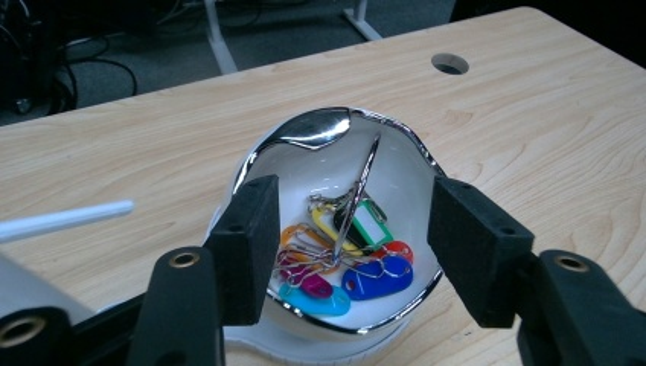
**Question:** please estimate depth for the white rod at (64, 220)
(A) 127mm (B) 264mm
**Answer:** A

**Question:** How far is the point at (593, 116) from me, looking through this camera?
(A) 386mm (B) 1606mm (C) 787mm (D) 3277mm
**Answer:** A

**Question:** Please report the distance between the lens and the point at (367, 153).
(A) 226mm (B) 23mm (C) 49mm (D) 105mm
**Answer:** A

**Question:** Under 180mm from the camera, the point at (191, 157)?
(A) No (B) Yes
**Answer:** A

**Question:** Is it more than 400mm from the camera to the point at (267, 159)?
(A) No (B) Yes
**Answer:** A

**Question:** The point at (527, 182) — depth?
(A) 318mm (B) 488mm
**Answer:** A

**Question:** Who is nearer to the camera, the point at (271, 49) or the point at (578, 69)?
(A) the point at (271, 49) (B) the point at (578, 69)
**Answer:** B

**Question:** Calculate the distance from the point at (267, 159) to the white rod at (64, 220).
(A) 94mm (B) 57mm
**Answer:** A

